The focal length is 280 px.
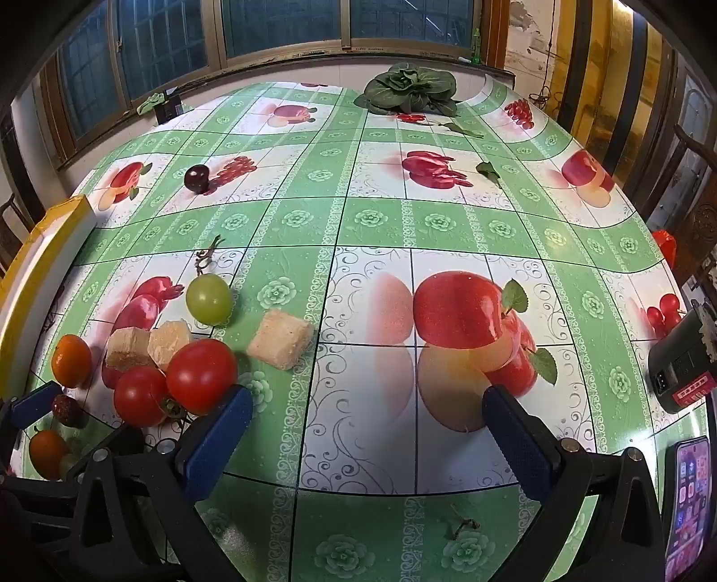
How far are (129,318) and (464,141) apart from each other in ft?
1.332

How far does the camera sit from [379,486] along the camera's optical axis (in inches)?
3.62

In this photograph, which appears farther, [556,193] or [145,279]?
[556,193]

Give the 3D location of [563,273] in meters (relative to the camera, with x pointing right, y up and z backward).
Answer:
(0.140, 0.025, -0.158)

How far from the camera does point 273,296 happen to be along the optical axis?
14.7cm

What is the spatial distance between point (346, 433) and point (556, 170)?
36.1 cm

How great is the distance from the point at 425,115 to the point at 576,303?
1.319 ft

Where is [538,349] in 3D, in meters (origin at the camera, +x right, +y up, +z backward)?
(0.092, -0.022, -0.126)

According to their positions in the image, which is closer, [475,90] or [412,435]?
[412,435]

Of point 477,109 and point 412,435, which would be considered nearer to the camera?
point 412,435

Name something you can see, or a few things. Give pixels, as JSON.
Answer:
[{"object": "grape", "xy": [68, 464]}, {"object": "phone", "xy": [688, 502]}]

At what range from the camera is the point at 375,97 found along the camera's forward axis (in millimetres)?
354

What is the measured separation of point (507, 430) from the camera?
0.268 ft

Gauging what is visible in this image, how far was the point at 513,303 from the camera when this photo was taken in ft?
0.471

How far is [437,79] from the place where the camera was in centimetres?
33.3

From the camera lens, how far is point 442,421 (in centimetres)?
10.8

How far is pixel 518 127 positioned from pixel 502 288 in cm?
35.5

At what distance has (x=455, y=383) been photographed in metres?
0.118
